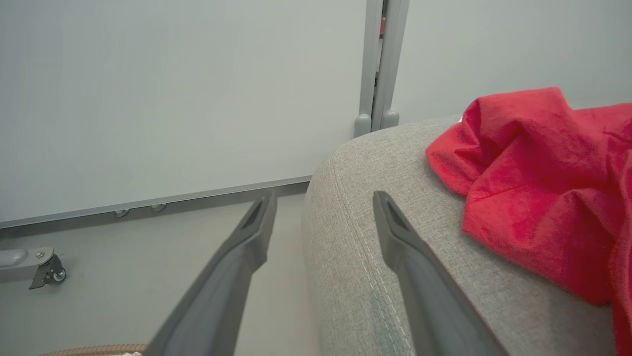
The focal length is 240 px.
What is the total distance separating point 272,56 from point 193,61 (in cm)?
14.1

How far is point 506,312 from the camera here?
0.125m

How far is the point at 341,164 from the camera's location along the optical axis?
267 millimetres

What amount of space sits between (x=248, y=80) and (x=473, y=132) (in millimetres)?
407

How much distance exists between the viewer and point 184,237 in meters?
0.592

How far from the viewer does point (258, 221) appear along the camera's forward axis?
88 mm

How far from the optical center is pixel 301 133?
55.4cm

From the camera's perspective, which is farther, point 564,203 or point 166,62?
point 166,62

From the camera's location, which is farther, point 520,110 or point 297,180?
point 297,180

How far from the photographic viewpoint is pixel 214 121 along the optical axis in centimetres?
50.0

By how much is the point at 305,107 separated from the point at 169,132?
28.8 cm

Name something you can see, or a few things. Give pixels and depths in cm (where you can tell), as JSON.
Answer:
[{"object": "seat", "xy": [375, 238]}, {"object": "metal post", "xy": [382, 65], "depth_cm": 49.8}, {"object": "red garment", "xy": [543, 188], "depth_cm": 13.6}, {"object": "caster", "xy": [47, 271], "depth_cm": 47.5}]

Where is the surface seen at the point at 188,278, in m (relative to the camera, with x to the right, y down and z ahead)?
(-0.272, 0.217, 0.511)

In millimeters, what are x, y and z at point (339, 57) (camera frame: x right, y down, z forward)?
(46, -233, 467)

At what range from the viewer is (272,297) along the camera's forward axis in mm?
473

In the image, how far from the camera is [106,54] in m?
0.390

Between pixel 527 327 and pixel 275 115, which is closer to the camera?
pixel 527 327

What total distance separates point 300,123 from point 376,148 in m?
0.308
